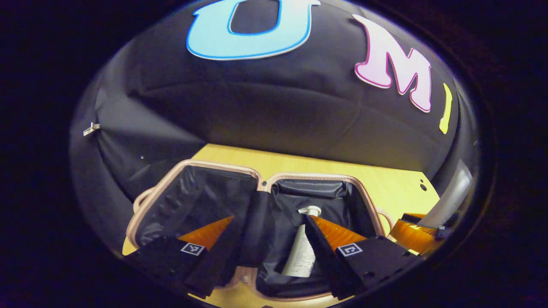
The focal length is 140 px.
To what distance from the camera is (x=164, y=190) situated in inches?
9.11

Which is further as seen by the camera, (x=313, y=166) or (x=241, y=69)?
(x=313, y=166)

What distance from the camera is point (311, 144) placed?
0.414m

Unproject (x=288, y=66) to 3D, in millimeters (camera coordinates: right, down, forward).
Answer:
(23, -216, 231)

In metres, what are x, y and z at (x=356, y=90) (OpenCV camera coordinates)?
(0.190, -0.179, 0.255)

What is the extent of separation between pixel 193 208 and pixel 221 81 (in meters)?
0.333

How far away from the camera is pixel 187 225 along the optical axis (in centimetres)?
19.9

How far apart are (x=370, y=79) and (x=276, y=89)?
9.18 inches

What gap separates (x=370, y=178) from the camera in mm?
417

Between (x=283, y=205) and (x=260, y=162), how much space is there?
8.03 inches

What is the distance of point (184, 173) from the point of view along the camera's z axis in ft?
0.986

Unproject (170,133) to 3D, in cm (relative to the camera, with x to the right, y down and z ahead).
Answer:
(-40.8, -10.3, 40.9)

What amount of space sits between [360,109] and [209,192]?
43.2 cm

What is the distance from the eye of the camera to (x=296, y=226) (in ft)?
0.838

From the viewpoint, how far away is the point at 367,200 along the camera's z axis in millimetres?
235

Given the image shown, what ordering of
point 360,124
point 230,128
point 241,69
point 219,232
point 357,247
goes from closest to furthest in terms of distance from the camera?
point 357,247, point 219,232, point 241,69, point 360,124, point 230,128

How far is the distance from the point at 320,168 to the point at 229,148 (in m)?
0.341

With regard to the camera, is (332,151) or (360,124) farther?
(332,151)

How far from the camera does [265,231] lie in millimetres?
204

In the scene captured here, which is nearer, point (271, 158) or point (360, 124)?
point (360, 124)

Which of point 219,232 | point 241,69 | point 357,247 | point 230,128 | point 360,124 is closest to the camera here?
point 357,247

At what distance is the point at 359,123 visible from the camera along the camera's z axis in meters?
0.323

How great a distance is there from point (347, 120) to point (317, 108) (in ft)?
0.306
